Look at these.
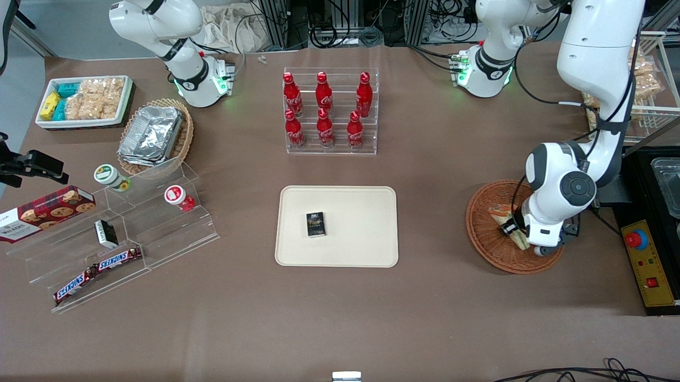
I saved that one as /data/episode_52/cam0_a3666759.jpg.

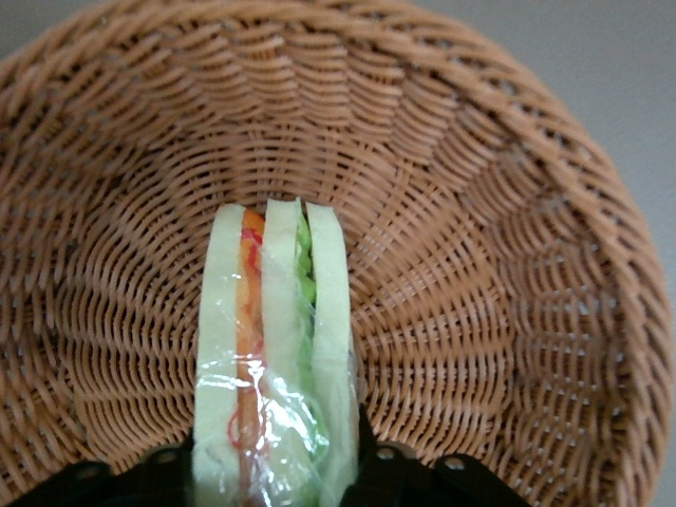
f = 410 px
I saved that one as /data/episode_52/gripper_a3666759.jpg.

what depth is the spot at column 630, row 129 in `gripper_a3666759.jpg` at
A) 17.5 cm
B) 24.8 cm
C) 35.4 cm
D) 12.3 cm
A)
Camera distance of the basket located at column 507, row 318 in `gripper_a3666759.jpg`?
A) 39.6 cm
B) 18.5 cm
B)
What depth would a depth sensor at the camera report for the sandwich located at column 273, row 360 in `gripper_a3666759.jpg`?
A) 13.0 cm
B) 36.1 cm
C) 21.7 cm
A)
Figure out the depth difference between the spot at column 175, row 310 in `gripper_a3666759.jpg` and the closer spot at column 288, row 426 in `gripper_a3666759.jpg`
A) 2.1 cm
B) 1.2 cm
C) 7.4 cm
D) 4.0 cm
C)
